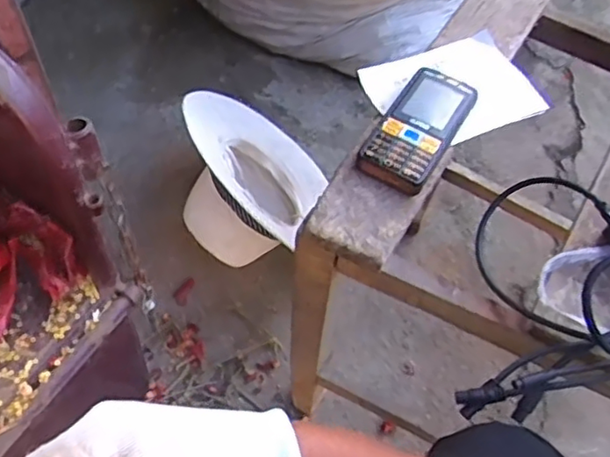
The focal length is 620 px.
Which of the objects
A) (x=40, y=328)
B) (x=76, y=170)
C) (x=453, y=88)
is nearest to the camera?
(x=76, y=170)

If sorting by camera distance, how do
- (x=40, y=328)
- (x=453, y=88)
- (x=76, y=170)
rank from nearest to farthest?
(x=76, y=170) < (x=40, y=328) < (x=453, y=88)

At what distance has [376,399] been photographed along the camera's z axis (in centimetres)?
69.8

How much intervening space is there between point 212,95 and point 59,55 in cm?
44.2

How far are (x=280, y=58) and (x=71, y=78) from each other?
404 mm

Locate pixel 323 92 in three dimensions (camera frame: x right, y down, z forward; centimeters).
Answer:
(3.2, -25.2, 115.7)

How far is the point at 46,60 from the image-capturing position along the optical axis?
1174mm

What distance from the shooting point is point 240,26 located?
1142 mm

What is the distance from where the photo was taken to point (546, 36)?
64.0cm

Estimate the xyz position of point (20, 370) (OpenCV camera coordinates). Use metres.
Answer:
(-0.208, 0.104, 0.447)

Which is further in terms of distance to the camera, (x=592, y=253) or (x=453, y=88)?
(x=453, y=88)

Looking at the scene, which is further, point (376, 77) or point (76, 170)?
point (376, 77)

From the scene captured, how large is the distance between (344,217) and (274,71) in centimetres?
75.2

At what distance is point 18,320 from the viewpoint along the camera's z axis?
1.534 feet

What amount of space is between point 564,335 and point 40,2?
1.20 metres

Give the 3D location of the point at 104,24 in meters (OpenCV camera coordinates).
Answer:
(-0.407, -0.413, 1.238)

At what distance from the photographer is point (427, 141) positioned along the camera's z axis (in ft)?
1.65

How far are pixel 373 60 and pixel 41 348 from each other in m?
0.86

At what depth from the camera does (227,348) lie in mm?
871

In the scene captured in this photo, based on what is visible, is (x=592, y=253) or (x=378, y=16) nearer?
(x=592, y=253)

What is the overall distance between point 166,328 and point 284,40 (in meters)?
0.57

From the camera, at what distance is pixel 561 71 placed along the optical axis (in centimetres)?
115.4

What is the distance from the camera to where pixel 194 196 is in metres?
0.89
